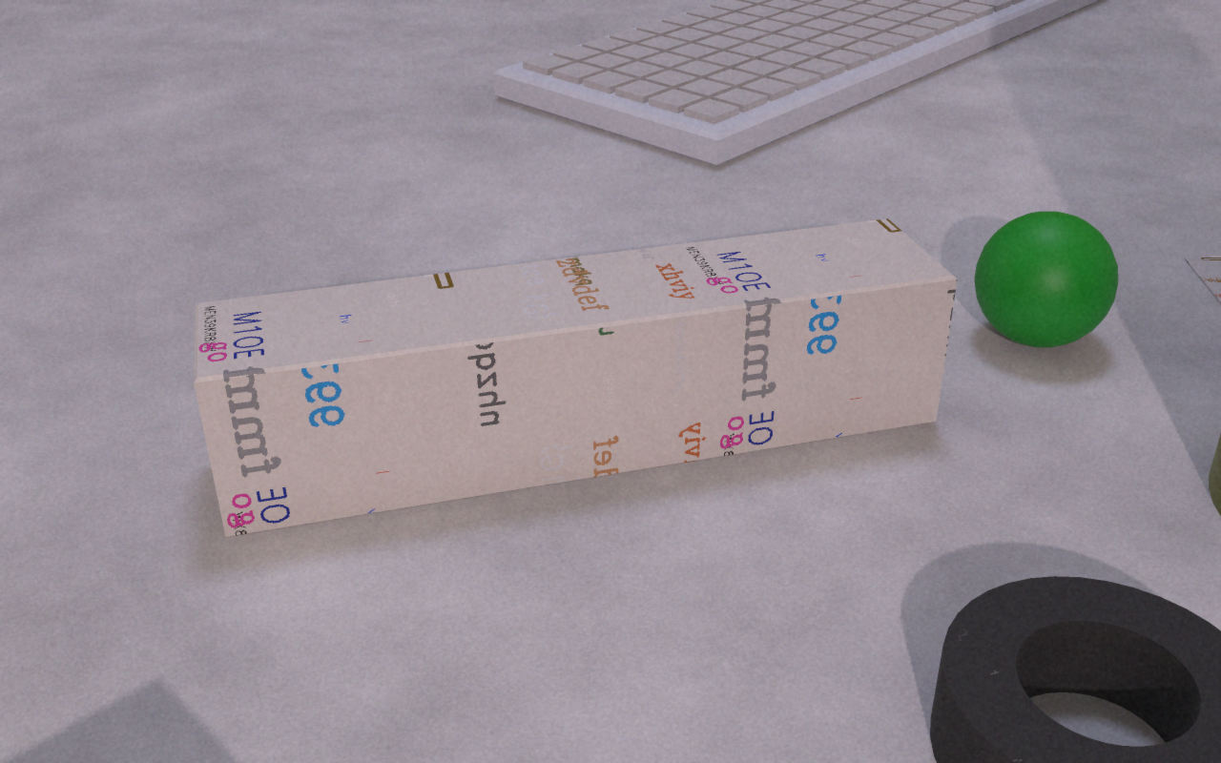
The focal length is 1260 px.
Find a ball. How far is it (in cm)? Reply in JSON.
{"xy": [1046, 278], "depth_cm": 35.0}
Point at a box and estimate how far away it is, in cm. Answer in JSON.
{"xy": [564, 370], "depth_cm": 30.0}
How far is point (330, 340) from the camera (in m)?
0.291
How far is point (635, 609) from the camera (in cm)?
27.7
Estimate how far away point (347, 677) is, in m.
0.259
